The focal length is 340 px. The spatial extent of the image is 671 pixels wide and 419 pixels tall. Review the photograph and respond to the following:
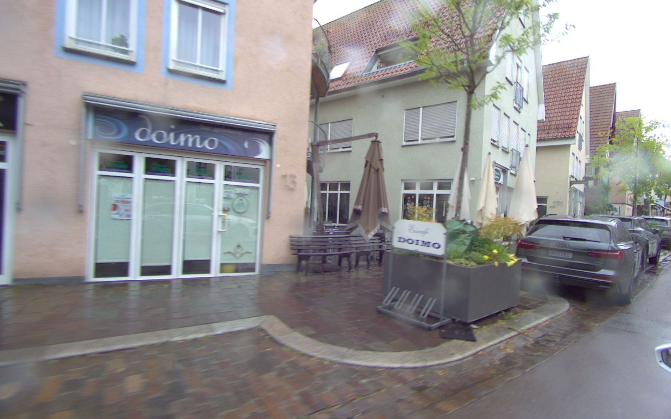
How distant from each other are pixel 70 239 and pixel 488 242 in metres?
6.62

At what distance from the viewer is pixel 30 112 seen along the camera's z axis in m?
5.34

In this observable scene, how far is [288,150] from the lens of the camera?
7256 mm

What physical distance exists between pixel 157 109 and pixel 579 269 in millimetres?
7702

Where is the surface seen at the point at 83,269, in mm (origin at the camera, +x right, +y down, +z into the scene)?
(-4292, 928, 5801)

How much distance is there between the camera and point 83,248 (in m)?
5.77

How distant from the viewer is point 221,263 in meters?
6.97

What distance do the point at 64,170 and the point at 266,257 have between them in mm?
3658

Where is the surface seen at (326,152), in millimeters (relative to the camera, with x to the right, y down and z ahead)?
(-549, -2786, 16801)

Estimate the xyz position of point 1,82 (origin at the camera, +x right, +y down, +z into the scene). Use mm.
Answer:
(-4912, -1814, 5023)

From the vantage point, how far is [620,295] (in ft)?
18.2

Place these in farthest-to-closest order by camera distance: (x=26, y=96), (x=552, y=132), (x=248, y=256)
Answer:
(x=552, y=132), (x=248, y=256), (x=26, y=96)

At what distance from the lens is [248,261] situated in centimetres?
711

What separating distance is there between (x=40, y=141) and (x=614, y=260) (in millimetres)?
9364

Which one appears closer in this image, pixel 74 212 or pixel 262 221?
pixel 74 212

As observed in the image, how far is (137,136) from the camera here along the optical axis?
599 centimetres

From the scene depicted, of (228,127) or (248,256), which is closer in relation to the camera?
(228,127)

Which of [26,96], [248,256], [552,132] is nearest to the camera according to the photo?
[26,96]

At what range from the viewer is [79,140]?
554 cm

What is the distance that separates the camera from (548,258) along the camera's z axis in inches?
242

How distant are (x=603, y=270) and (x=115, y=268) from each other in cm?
836

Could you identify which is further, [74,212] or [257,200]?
[257,200]

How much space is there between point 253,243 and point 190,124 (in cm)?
253
